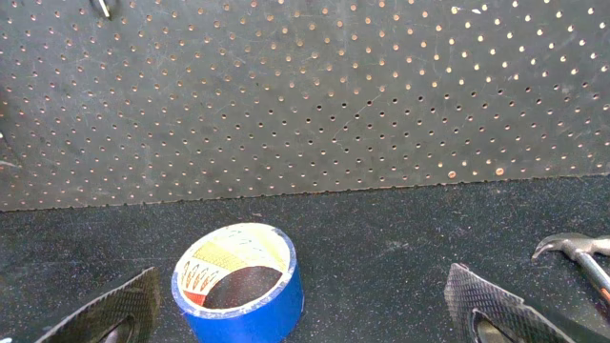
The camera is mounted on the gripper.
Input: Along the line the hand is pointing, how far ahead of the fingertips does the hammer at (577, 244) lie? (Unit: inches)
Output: 5 in.
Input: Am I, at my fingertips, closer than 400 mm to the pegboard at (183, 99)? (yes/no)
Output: Yes.
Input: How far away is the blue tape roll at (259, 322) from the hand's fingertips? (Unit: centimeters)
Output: 13 cm.
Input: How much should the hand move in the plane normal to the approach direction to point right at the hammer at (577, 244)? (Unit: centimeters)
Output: Right 22 cm and down 9 cm.
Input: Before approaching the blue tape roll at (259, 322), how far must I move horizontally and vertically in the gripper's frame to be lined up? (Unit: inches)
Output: Left 1 in and down 4 in.
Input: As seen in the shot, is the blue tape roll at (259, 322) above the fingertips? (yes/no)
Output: No.
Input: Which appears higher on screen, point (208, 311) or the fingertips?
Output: The fingertips.
